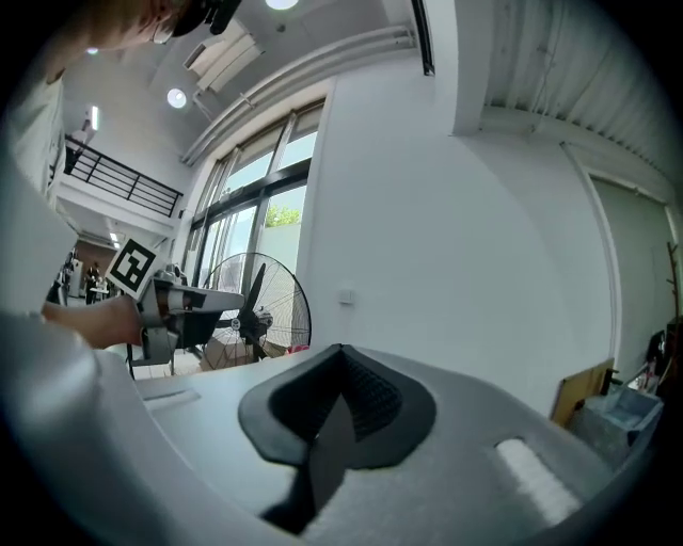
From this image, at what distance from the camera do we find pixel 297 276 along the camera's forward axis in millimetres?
1024

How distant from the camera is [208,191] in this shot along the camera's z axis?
2760 millimetres

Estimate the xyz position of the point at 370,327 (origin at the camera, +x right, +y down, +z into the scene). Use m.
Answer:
(0.152, 0.315, 0.809)

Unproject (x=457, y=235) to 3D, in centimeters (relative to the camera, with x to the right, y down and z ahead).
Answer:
(59.6, -17.1, 72.0)

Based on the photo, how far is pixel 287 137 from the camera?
1977mm

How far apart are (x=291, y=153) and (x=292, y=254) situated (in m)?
1.476

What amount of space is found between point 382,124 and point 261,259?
1354mm

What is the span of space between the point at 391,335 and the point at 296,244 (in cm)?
114.4

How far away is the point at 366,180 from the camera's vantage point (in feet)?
3.186

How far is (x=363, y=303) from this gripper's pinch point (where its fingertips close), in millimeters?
763

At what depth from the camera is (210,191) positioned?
272.4cm

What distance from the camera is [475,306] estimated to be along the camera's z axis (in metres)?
0.631

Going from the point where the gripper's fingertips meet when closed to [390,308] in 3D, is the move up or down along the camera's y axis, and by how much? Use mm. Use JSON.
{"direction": "down", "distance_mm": 155}

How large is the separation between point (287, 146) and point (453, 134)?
2.085 metres

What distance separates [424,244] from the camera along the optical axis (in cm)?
77.8

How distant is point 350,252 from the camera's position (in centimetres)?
92.8

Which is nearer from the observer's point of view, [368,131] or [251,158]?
[368,131]

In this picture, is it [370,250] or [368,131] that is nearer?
[370,250]

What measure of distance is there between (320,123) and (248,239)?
4.999 feet

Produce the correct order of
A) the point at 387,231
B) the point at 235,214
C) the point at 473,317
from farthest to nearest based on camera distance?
the point at 235,214
the point at 387,231
the point at 473,317

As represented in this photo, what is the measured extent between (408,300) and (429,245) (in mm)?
301

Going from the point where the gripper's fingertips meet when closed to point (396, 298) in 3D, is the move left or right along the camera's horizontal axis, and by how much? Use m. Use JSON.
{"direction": "right", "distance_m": 0.285}

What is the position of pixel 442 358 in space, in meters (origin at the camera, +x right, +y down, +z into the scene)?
(0.486, 0.440, 0.644)

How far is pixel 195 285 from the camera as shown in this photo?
2099mm

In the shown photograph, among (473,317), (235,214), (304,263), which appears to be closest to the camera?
(473,317)

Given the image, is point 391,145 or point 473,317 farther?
point 391,145

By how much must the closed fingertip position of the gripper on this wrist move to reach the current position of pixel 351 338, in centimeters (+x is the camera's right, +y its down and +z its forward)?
(6.1, 33.3, 73.1)
